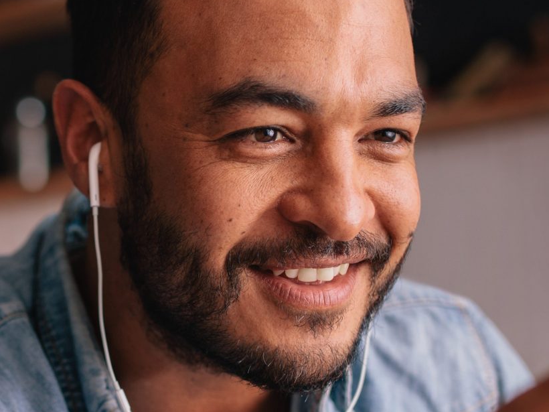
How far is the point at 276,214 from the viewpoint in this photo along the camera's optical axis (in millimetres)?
1136

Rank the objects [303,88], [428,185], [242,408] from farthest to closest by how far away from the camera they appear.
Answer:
[428,185], [242,408], [303,88]

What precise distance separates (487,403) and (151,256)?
542 millimetres

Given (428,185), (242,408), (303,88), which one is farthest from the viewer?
(428,185)

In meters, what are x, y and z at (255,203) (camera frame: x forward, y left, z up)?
(1.14, 0.02, 0.00)

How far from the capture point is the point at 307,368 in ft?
3.81

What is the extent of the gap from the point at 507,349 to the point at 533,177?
5.10 feet

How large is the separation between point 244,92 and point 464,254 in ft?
6.94

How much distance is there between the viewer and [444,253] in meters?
3.16

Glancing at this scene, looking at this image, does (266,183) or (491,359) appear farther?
(491,359)

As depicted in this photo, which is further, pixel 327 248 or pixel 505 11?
pixel 505 11

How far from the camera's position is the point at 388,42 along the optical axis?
116 cm

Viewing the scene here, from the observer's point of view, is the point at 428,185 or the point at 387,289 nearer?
the point at 387,289

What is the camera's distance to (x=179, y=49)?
1187 mm

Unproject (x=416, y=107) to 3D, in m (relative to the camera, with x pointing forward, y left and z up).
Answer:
(1.16, -0.13, 0.09)

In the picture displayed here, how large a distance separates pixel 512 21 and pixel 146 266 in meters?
2.27

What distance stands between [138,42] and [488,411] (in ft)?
2.17

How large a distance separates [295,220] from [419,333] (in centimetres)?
46

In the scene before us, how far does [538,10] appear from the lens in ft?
10.8

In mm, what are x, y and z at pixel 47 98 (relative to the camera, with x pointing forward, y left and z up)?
(3626, 700, 334)

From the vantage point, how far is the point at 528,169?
3.12m

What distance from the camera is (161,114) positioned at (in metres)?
1.20

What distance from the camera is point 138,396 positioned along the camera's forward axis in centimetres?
131
